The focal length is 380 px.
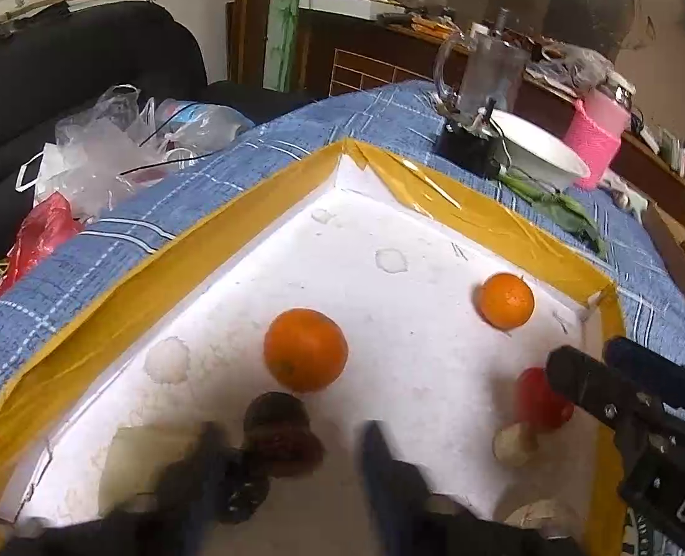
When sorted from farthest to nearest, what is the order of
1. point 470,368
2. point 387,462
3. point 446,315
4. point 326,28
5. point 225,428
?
point 326,28 > point 446,315 > point 470,368 > point 225,428 > point 387,462

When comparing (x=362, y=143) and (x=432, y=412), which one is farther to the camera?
(x=362, y=143)

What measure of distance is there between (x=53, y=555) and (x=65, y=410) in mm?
85

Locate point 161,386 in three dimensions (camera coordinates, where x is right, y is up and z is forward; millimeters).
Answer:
(-77, -45, 145)

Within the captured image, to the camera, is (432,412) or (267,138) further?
(267,138)

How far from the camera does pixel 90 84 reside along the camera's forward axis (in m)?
0.665

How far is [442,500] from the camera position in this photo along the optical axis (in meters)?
0.075

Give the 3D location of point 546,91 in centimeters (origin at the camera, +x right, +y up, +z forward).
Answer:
(49.7, 45.8, 74.3)

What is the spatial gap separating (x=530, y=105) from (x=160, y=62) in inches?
36.98

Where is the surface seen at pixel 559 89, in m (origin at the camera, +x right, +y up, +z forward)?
(0.545, 0.480, 0.749)

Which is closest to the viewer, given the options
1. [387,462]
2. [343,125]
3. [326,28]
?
[387,462]

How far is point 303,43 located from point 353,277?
108.0cm

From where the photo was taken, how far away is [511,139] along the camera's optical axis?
35.1 cm

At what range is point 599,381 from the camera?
0.368 ft

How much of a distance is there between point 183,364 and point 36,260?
0.418m

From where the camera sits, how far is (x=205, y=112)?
73.8 centimetres

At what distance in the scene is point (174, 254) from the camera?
154 mm

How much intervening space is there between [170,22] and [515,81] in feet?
2.989

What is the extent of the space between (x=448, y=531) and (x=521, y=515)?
0.274ft

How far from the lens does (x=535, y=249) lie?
0.821 ft

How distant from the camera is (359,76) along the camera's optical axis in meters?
0.983

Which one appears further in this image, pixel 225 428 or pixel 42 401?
pixel 225 428

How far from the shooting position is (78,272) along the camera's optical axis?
0.170 m
